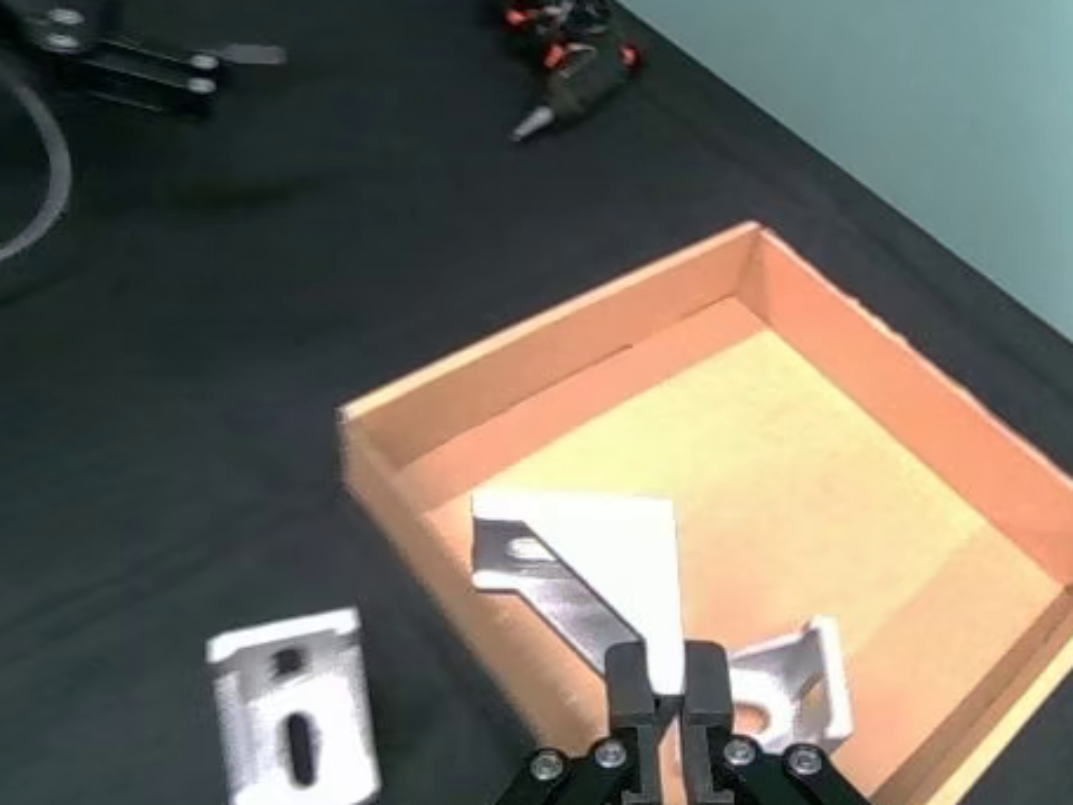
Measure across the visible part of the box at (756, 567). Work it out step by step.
True size: about 20.1 cm
Endpoints: (484, 342), (990, 761)
Size in pixels = sqrt((990 - 484)^2 + (761 - 342)^2) = 657 px
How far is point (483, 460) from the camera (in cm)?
33.8
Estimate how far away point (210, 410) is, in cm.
33.2
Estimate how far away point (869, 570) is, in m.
0.337
